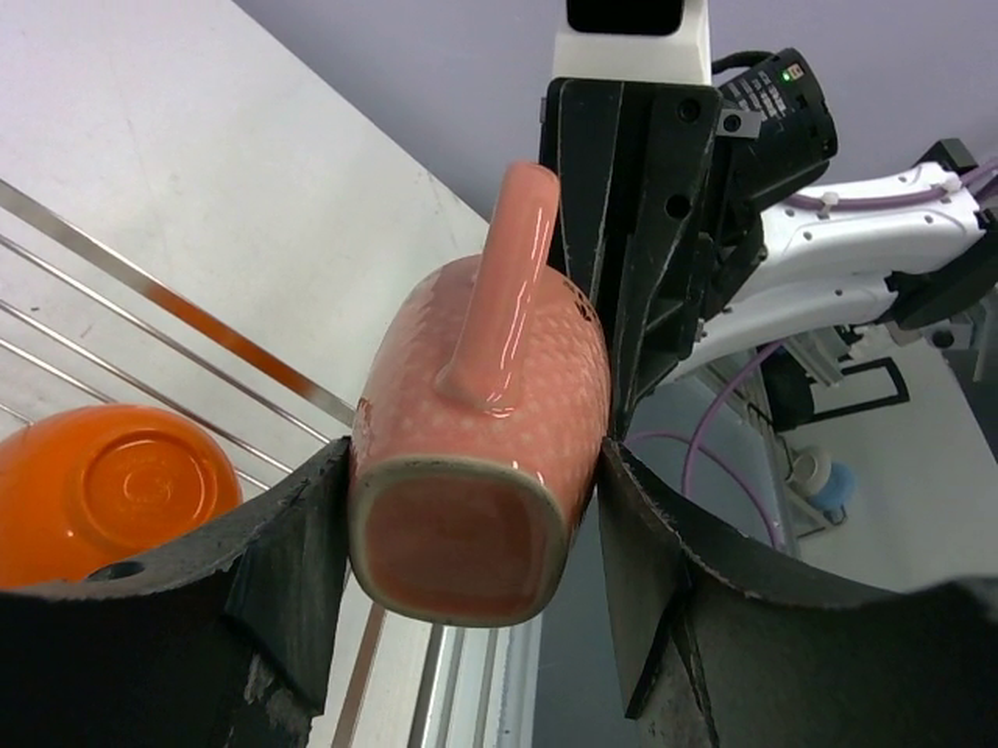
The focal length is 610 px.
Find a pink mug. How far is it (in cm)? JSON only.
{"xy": [484, 412], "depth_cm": 11.9}
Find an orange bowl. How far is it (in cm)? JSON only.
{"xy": [102, 482], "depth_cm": 24.3}
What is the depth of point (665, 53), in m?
0.22
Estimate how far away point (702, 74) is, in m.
0.22
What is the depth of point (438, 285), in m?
0.16
